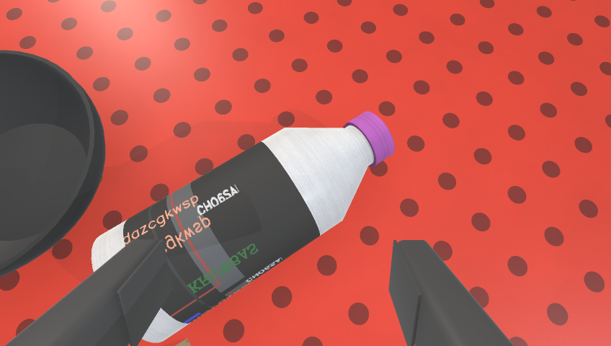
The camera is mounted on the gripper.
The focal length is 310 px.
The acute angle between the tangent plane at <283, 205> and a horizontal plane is 23 degrees.
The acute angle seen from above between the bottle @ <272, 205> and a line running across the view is 33 degrees.
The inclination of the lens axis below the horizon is 72 degrees.
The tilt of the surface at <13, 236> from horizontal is 0 degrees.
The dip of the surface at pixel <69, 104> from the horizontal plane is 48 degrees.
